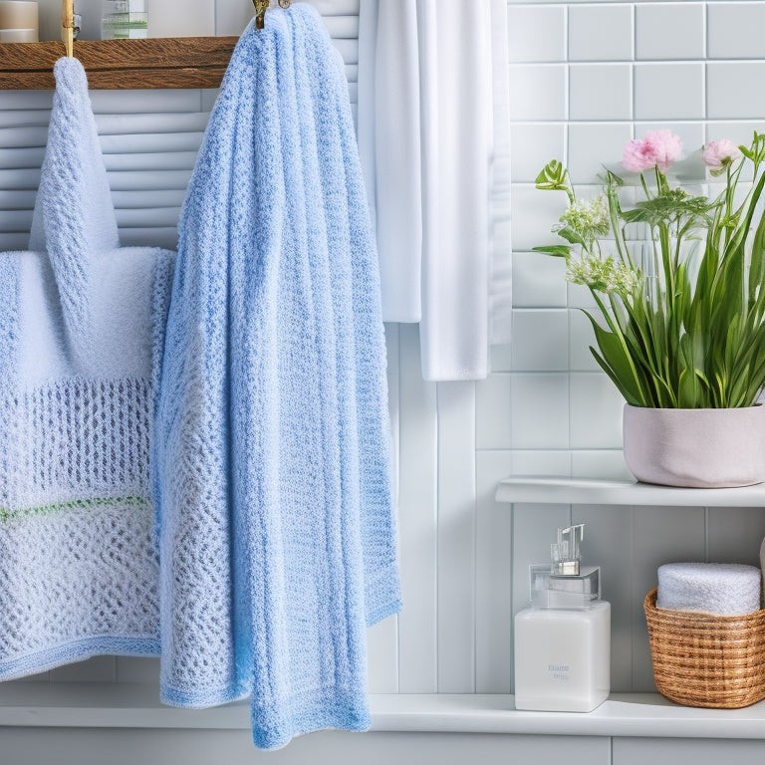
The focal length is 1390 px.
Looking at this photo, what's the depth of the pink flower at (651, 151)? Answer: 1.31 m
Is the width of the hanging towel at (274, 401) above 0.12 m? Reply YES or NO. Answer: YES
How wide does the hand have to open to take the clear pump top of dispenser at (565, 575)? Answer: 0.07 m
